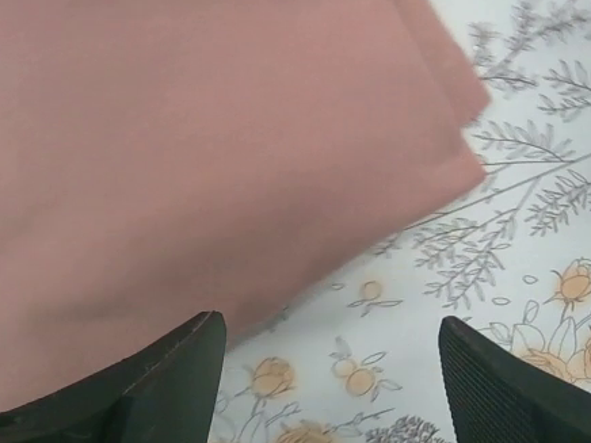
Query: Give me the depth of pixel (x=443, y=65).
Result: 21.1 centimeters.
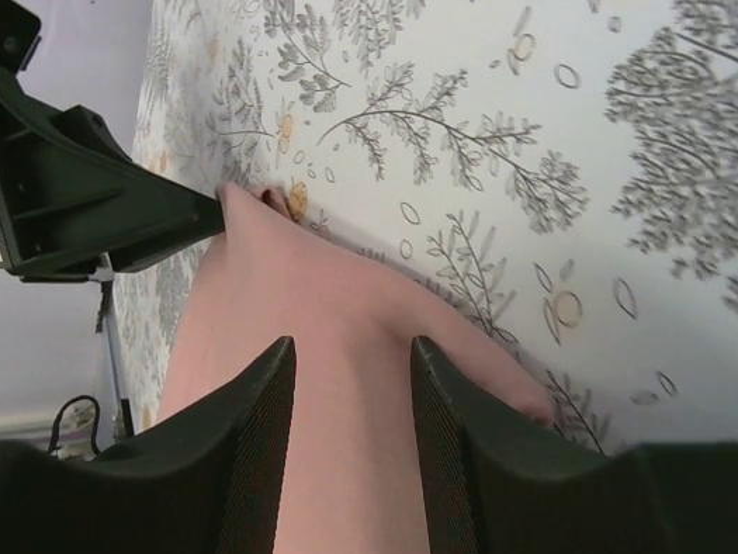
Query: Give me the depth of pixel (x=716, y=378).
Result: 9.7 centimeters.
